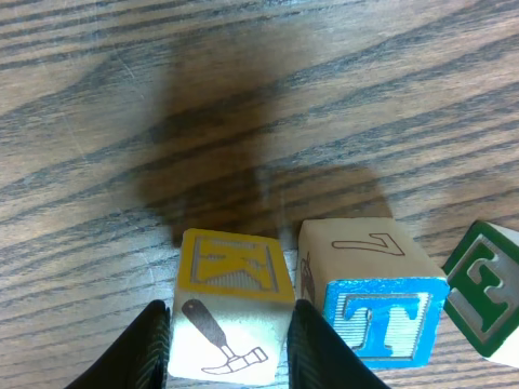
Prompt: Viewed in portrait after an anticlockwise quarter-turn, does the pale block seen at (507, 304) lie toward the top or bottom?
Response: top

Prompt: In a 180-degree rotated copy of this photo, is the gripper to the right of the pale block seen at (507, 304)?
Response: yes

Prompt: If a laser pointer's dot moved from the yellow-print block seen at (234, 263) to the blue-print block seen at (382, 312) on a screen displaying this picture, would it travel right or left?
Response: right

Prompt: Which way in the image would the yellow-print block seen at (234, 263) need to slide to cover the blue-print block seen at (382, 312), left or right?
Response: right

